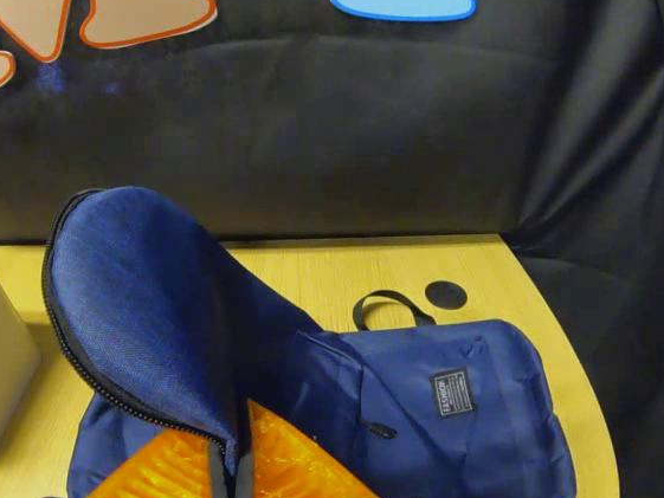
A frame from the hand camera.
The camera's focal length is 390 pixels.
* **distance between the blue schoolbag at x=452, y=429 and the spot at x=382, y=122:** 14.0 in
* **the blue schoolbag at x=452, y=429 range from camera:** 10.7 in
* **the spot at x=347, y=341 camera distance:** 13.3 in
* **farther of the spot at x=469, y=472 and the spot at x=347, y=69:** the spot at x=347, y=69
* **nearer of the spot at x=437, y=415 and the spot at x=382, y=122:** the spot at x=437, y=415
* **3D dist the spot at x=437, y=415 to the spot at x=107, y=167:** 18.7 in
